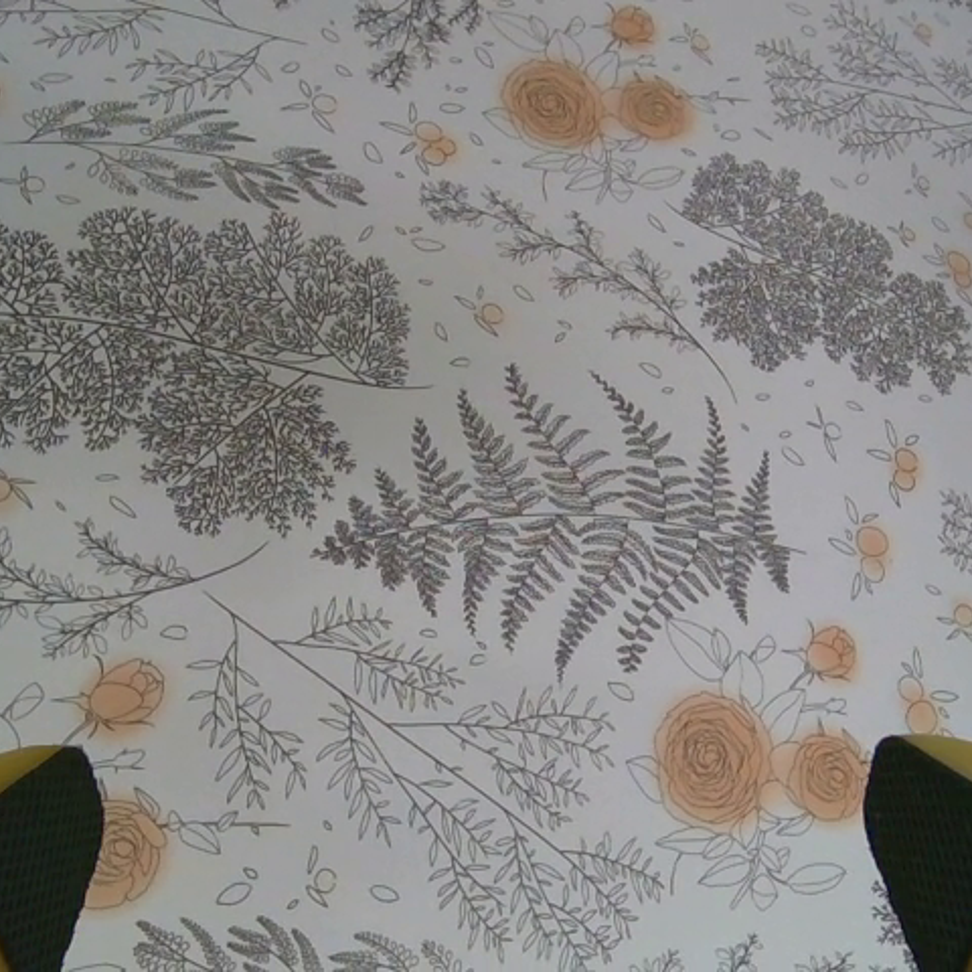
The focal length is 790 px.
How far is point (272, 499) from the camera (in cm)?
23.5
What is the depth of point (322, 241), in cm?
26.0
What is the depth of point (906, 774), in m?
0.085
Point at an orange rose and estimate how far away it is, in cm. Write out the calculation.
Pixel: (711, 744)
Endpoints: (692, 819), (730, 699)
Span in the image = √((730 - 692)² + (819 - 699)²) = 126 px
Physical span ≈ 3.9 cm
Depth = focal length × physical span / span in the image = 790 × 3.9 / 126 = 24.5 cm
